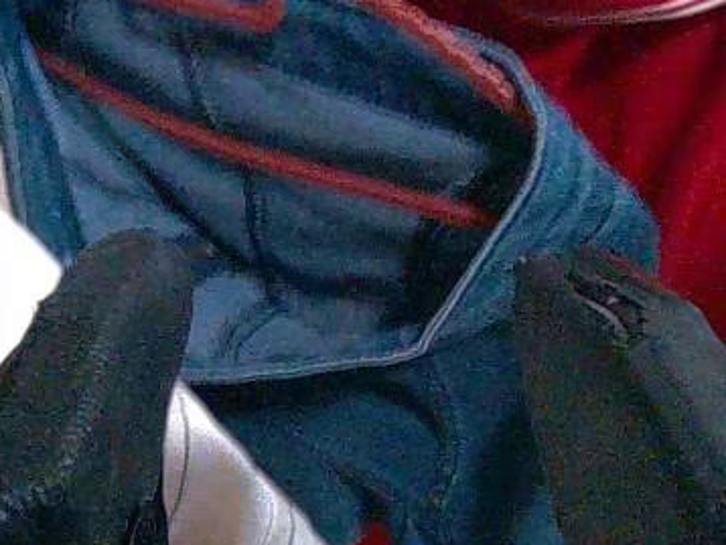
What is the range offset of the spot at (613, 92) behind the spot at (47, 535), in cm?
26 cm.

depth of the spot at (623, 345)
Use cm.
8 cm.

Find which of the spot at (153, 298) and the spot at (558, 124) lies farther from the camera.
The spot at (558, 124).

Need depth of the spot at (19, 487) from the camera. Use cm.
6 cm.

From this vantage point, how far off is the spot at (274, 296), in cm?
37 cm.

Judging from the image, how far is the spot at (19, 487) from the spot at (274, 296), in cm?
31 cm.

